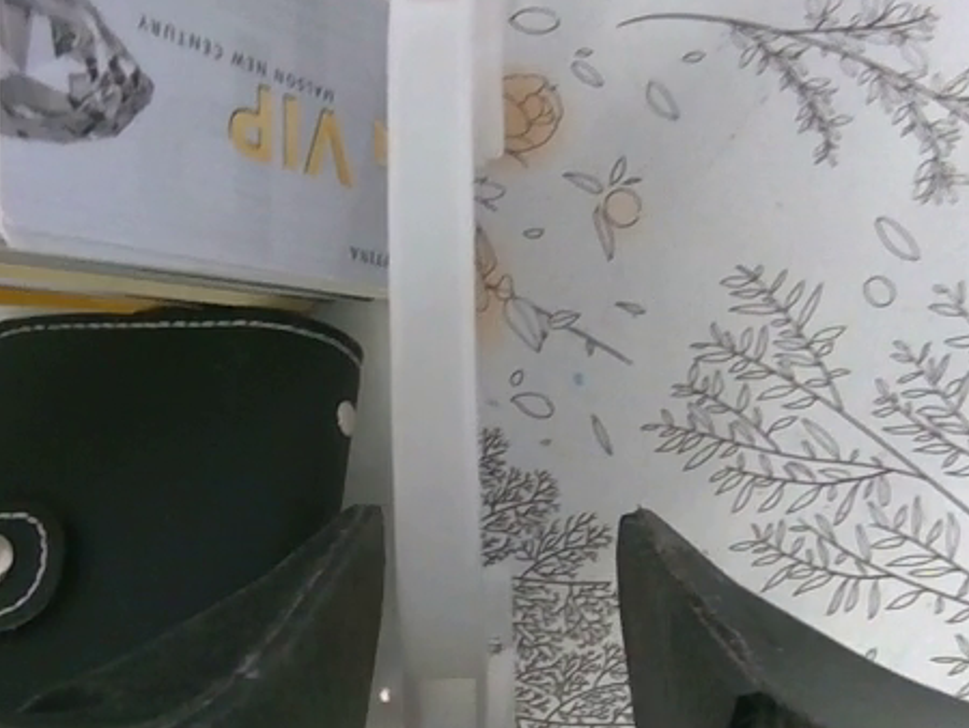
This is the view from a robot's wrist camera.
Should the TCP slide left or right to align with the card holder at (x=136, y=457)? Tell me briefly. From what I can see, left.
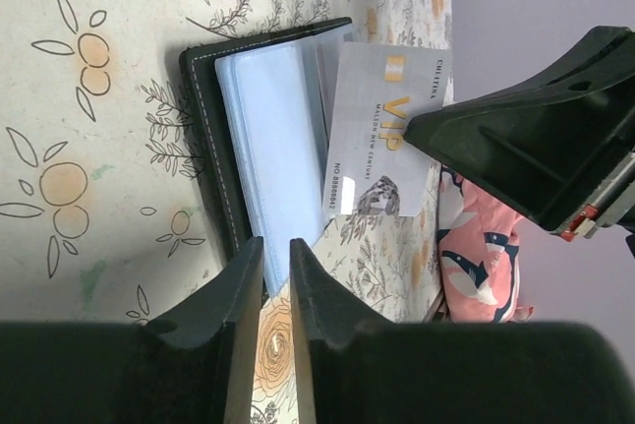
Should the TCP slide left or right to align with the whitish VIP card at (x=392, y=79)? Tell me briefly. From what I can see, right.
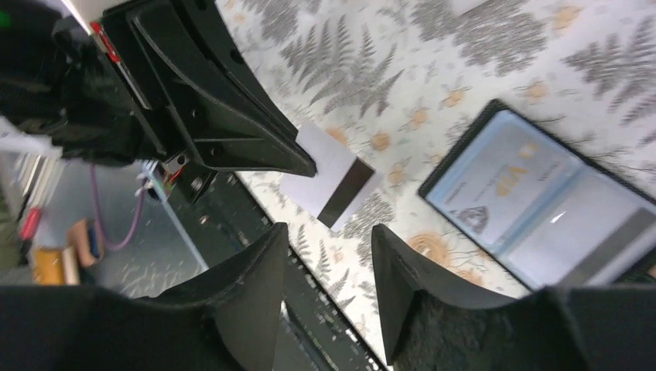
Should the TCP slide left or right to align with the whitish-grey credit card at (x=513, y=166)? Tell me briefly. From what I can see, right.
